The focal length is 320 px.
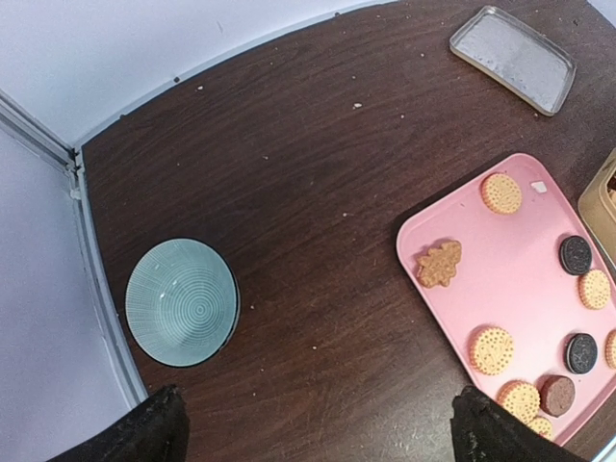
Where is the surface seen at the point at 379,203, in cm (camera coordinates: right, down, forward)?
(6.5, -3.9, 32.9)

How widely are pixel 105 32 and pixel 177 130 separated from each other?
6.72 inches

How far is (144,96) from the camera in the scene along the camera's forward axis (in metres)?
0.400

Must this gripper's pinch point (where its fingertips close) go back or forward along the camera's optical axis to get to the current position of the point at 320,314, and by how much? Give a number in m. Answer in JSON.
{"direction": "forward", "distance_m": 0.210}

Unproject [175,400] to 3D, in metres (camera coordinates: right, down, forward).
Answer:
(-0.045, 0.051, 0.088)

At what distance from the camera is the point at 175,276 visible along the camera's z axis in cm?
28.6

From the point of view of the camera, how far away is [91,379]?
28.1 centimetres

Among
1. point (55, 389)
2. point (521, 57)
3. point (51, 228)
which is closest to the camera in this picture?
point (55, 389)

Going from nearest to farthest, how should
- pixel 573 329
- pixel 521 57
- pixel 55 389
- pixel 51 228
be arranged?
pixel 55 389 < pixel 573 329 < pixel 51 228 < pixel 521 57

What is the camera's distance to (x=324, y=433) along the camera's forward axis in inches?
10.66

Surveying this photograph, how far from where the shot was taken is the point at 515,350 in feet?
0.902

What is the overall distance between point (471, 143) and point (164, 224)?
368 mm

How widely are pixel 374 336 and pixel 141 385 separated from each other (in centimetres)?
25.2

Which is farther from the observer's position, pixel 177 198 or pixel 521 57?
pixel 521 57

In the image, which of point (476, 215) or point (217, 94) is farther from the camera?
point (217, 94)

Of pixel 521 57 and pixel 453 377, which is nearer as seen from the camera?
pixel 453 377

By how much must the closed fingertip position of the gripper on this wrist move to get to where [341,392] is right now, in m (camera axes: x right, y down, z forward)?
(0.022, 0.088, 0.188)

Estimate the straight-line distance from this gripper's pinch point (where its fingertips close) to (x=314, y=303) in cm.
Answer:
21.3

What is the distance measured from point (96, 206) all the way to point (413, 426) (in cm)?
44.7

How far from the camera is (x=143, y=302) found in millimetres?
267

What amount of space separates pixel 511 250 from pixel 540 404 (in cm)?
16.8

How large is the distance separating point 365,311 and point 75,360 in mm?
319

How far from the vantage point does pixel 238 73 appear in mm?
393

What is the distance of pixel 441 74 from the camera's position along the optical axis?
0.374m

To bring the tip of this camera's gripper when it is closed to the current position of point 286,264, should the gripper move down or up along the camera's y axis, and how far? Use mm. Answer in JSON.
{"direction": "up", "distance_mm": 30}

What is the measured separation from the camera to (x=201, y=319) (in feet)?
0.955

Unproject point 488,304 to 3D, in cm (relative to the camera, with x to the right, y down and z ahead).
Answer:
(17.2, 6.4, 29.0)
